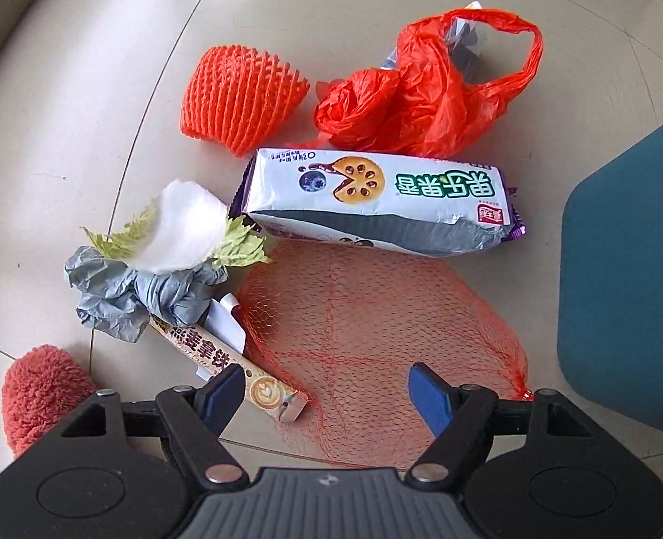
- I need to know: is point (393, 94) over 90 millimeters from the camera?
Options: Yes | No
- Yes
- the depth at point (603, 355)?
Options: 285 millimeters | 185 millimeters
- 185 millimeters
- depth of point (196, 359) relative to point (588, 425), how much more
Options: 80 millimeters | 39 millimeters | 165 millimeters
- 165 millimeters
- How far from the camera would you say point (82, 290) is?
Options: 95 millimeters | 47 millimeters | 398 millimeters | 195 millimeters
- 195 millimeters
